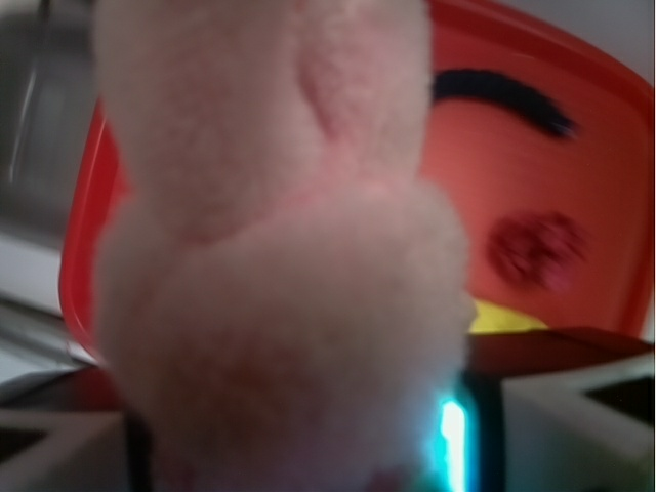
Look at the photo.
Q1. What's the distance to the surface at <515, 322> from the camera position, in millimeters? Roughly is fine.
A1. 204

Q2. What's the range from the camera to the surface at <18, 154>, in millimeters? Roughly is fine.
A2. 207

Q3. Report the depth value at the surface at <547, 119>. [millimeters] Roughly is fine.
A3. 193

